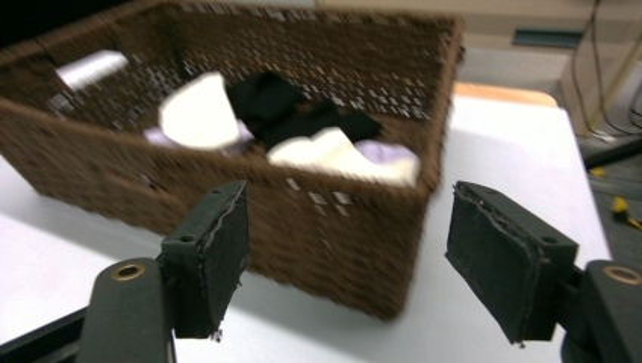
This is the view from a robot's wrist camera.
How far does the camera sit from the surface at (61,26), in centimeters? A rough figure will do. 113
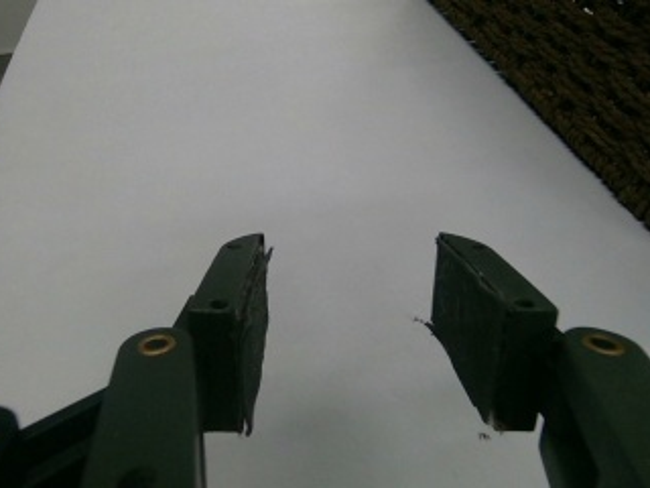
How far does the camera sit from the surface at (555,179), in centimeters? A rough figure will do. 20
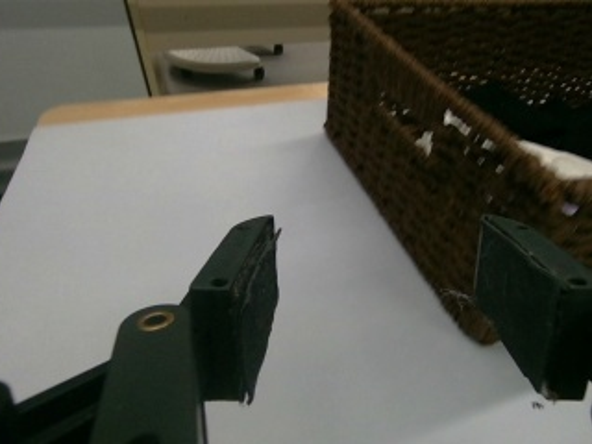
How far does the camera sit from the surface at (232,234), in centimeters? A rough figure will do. 9
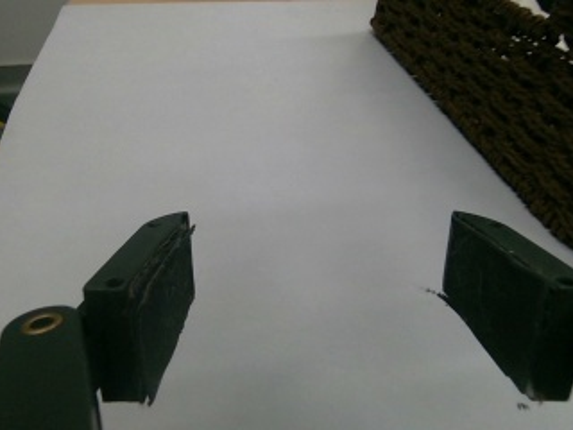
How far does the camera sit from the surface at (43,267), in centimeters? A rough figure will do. 17
